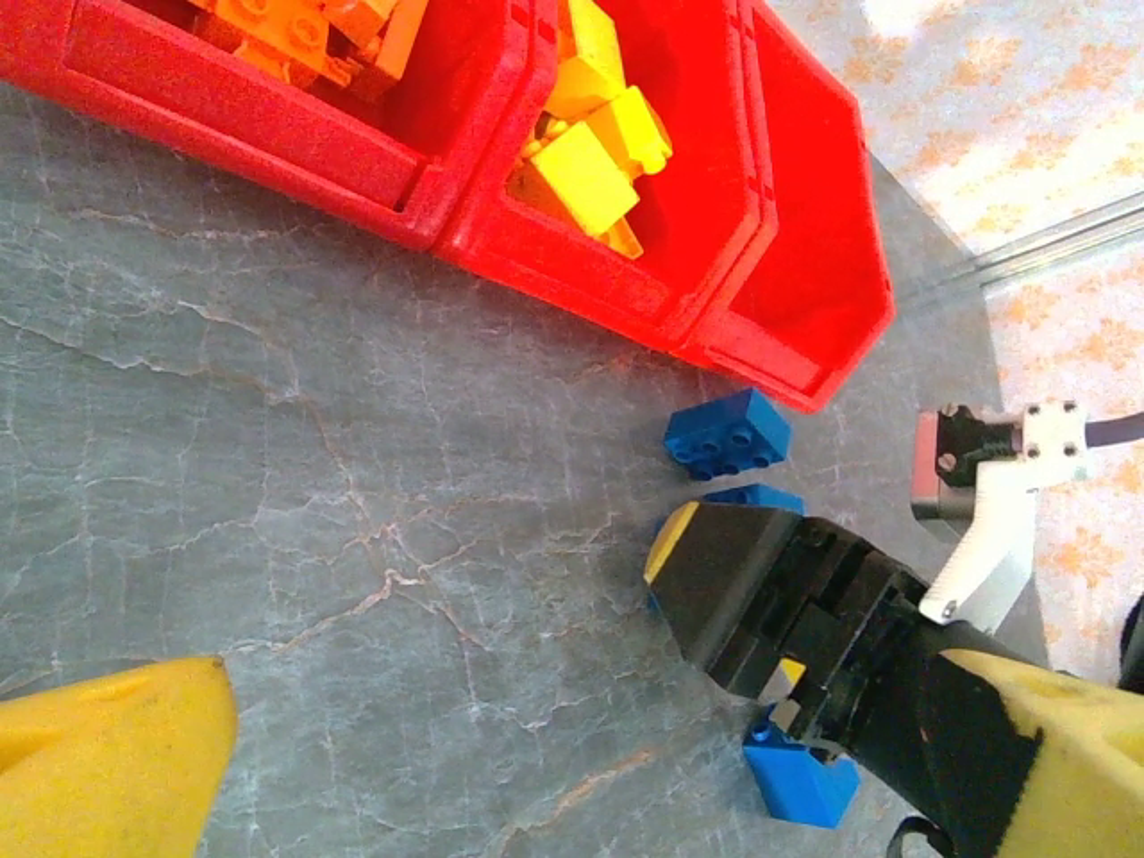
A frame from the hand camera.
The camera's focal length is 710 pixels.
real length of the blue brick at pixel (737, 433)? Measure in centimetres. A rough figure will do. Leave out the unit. 5
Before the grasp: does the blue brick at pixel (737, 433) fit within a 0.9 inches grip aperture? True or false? False.
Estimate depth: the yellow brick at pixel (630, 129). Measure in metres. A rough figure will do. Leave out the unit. 0.29
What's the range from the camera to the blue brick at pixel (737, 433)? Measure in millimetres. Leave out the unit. 304
